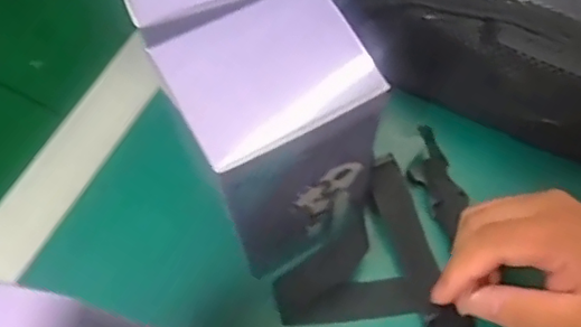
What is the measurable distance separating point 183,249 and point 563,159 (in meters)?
0.27

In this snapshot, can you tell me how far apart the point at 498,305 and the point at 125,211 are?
0.722 ft

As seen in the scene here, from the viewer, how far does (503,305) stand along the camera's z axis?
0.36 metres

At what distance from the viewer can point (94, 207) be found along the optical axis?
0.39m

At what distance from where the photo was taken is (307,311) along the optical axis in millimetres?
418

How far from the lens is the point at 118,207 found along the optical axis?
0.39 meters

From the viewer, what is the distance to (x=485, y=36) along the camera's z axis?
403 mm

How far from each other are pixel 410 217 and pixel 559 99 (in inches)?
4.89

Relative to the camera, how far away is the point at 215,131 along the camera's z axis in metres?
0.26

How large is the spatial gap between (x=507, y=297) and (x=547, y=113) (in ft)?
0.41

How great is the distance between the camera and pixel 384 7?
43.8 centimetres

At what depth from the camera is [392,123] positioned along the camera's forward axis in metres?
0.47

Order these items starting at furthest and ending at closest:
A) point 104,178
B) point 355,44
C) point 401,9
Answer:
1. point 401,9
2. point 104,178
3. point 355,44

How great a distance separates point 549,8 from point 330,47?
213 mm

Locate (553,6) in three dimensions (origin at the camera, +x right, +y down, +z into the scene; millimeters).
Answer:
(175, -105, 413)

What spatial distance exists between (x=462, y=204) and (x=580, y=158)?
9.3 cm

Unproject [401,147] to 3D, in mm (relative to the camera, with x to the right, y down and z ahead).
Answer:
(80, -12, 465)

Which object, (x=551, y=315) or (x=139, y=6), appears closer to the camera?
(x=139, y=6)

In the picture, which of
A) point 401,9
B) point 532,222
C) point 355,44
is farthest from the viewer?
point 401,9

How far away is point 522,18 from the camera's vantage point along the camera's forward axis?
1.315 ft

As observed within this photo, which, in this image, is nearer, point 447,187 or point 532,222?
point 532,222

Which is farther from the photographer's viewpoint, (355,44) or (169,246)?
(169,246)

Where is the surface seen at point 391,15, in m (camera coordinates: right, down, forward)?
(0.068, -0.101, 0.433)
